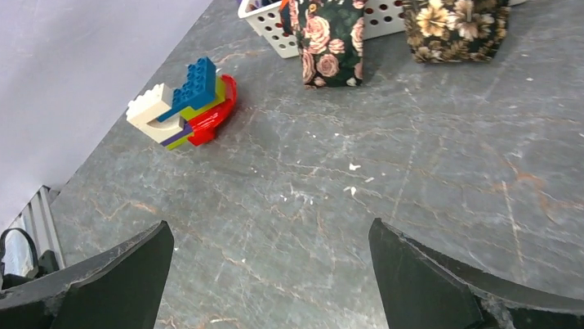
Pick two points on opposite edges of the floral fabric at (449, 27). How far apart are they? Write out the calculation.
Physical span ≈ 8.2 cm
Opposite edges: (405, 27), (506, 27)
Span in pixels = 506 − 405 = 101 px
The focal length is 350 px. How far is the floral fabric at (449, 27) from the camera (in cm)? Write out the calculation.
Distance from the camera = focal length × physical span ÷ span in pixels = 350 × 8.2 ÷ 101 = 28.4 cm
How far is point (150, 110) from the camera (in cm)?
45.1
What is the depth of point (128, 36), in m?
0.69
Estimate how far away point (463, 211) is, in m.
0.26
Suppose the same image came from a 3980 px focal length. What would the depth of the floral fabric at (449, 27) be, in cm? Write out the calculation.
Distance from the camera = focal length × physical span ÷ span in pixels = 3980 × 8.2 ÷ 101 = 323.1 cm
